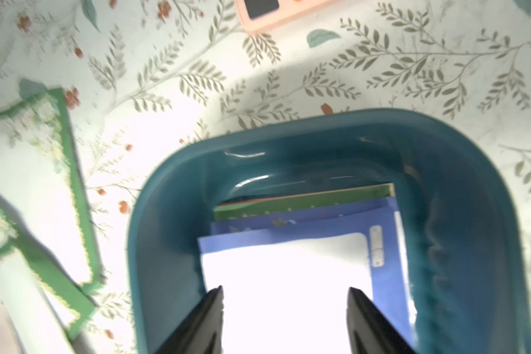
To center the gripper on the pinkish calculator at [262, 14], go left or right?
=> left
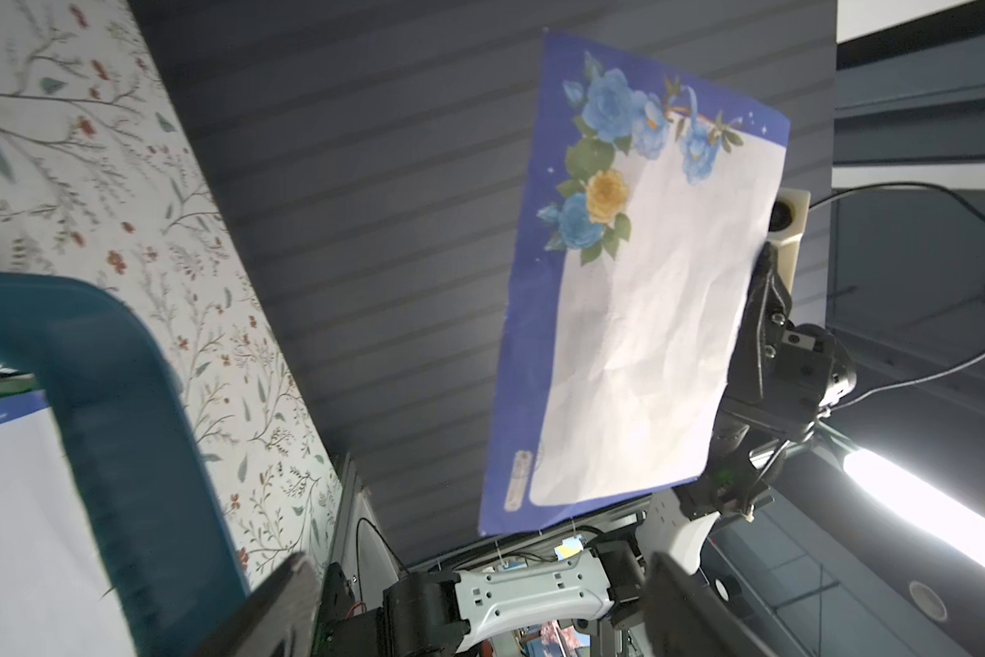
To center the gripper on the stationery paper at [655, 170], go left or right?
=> right
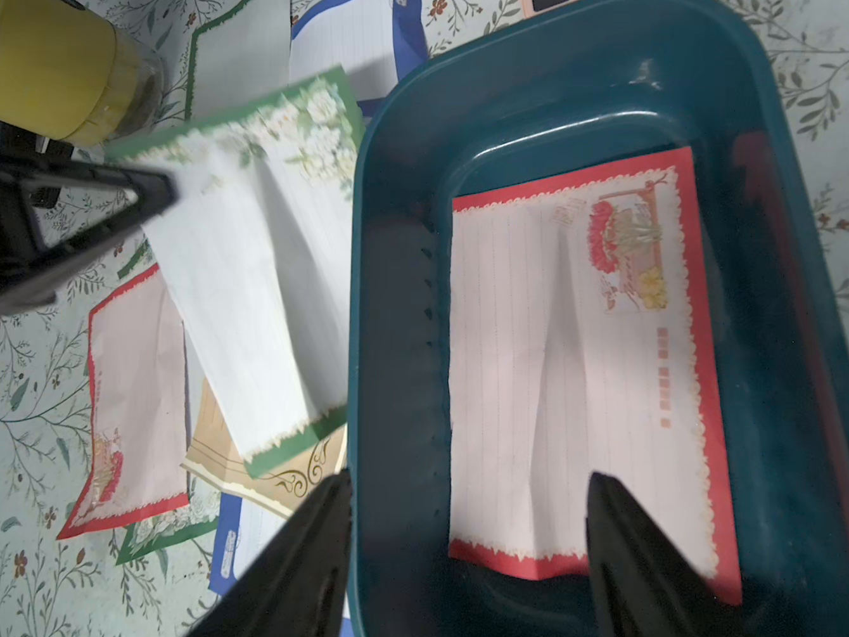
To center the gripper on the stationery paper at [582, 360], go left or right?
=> right
